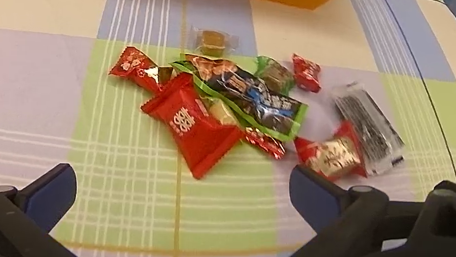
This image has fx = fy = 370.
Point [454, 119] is 0 mm above the table.
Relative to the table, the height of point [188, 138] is 20 mm.
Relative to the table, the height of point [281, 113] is 28 mm.
